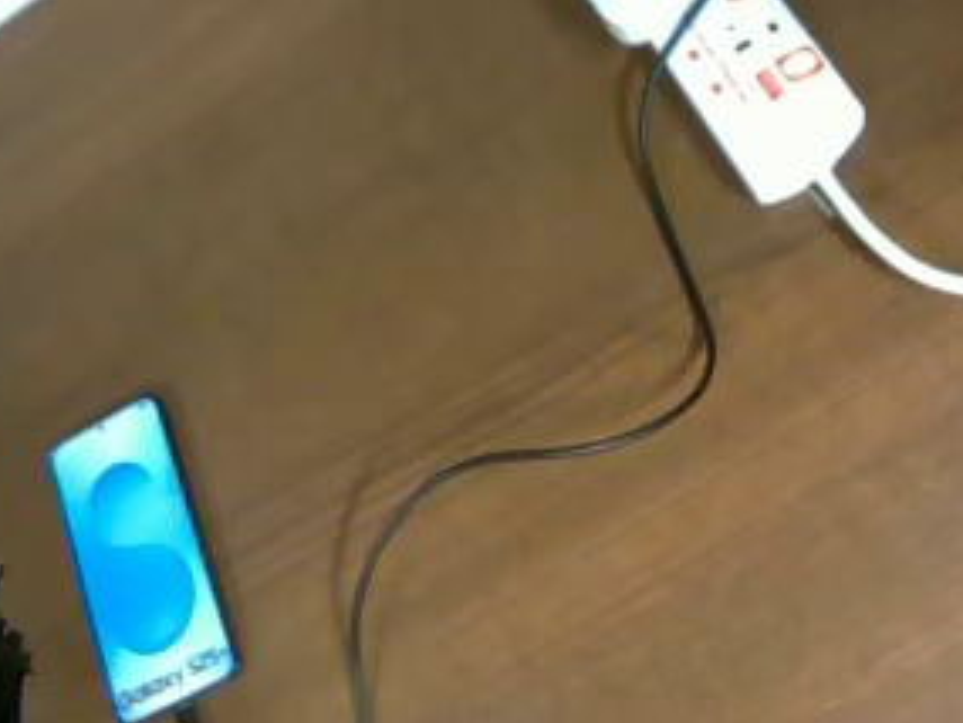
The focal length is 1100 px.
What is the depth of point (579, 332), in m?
0.551
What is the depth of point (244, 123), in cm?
64.6
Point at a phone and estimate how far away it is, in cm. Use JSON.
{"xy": [150, 586], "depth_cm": 57.1}
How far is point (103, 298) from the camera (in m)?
0.640
